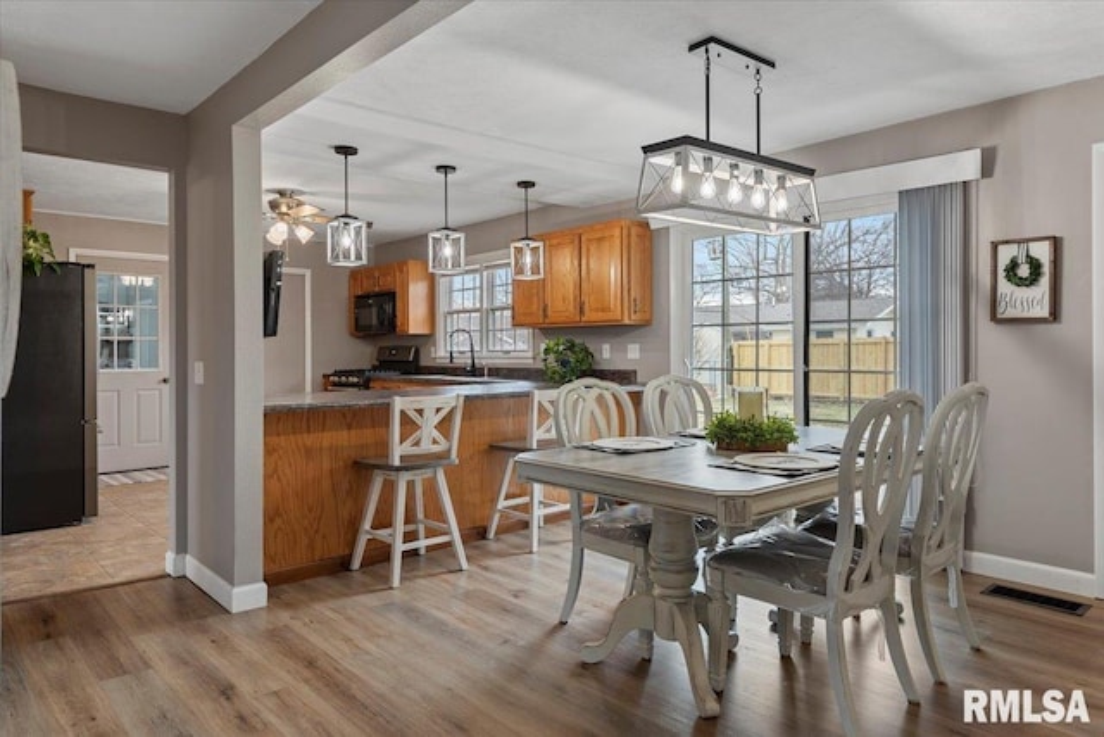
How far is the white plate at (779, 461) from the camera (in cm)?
239.8
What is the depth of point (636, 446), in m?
2.81
